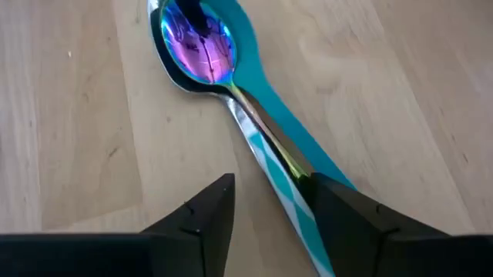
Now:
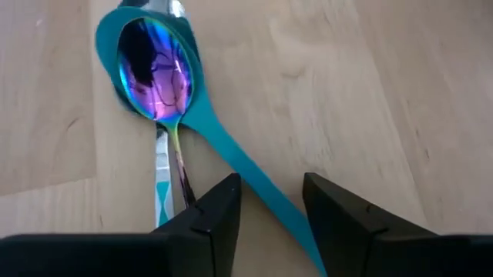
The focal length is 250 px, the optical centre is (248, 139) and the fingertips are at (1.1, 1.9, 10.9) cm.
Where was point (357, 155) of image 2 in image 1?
[399, 164]
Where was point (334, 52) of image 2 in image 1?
[364, 64]
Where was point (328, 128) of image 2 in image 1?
[367, 139]
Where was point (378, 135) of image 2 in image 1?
[415, 145]
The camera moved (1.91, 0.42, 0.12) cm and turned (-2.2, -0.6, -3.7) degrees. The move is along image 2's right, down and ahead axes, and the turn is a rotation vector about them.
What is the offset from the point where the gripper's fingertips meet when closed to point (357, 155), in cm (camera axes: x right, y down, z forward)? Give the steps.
In image 1: (399, 164)
Lens distortion: small
Without the rotation = (399, 164) rotated by (2.2, 0.6, 3.7) degrees = (400, 164)
Shift in x = 400 - 357 = 43 px
Pixels from centre = 400 - 248 = 152 px
Depth = (focal length · move right - pixels from centre · move ahead) / shift = (250 · 1.91 - 152 · 0.12) / 43 = (477.5 - 18.24) / 43 = 459.26 / 43 = 10.7 cm
Right of the camera = (x - centre x) · depth / focal length = (357 - 248) · 10.7 / 250 = 4.7 cm
Down from the camera = (y - centre y) · depth / focal length = (155 - 139) · 10.7 / 250 = 0.7 cm
Offset = (right, down, depth) - fingertips = (4.7, 0.7, 10.7) - (1.1, 1.9, 10.9) = (3.6, -1.2, -0.2) cm
If I closed now, would that point be between the fingertips? maybe
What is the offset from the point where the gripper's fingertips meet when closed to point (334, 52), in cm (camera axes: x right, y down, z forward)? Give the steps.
In image 1: (364, 64)
Lens distortion: small
Without the rotation = (364, 64) rotated by (2.2, 0.6, 3.7) degrees = (374, 61)
Shift in x = 374 - 334 = 40 px
Pixels from centre = 374 - 248 = 126 px
Depth = (focal length · move right - pixels from centre · move ahead) / shift = (250 · 1.91 - 126 · 0.12) / 40 = (477.5 - 15.12) / 40 = 462.38 / 40 = 11.6 cm
Right of the camera = (x - centre x) · depth / focal length = (334 - 248) · 11.6 / 250 = 4.0 cm
Down from the camera = (y - centre y) · depth / focal length = (52 - 139) · 11.6 / 250 = -4.0 cm
Offset = (right, down, depth) - fingertips = (4.0, -4.0, 11.6) - (1.1, 1.9, 10.9) = (2.9, -5.9, 0.7) cm
If I closed now, would that point be between the fingertips? no
